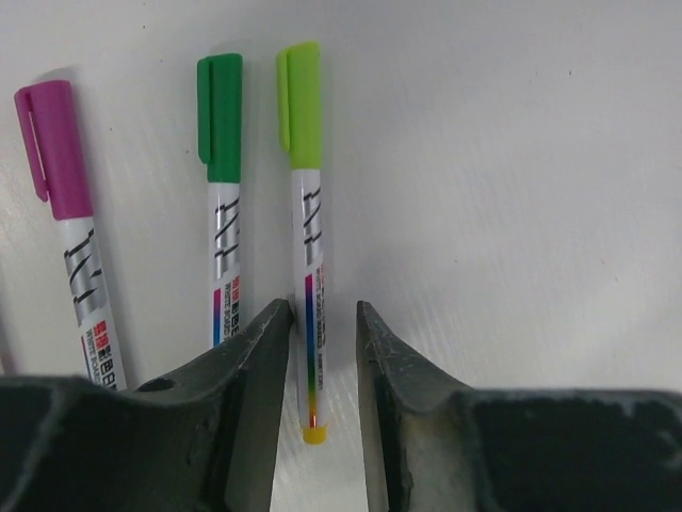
1. If the dark green cap located at (218,72) were knocked straight sideways toward the farther of the photo's left and right edges, which edge would it head for, left or right?
right
2. Which direction, right or left, in the image should the light green cap located at (296,61) be carried to place it onto the magenta cap located at (46,111)?
left
3. In image coordinates where x increases rightward, what sign, positive or negative, does the horizontal displacement from the light green cap located at (296,61) to the magenta cap located at (46,111) have?
negative
4. If the image is split into two equal columns numbered 0 and 1 from the left, which holds the dark green cap located at (218,72), column 1 or column 0?
column 0
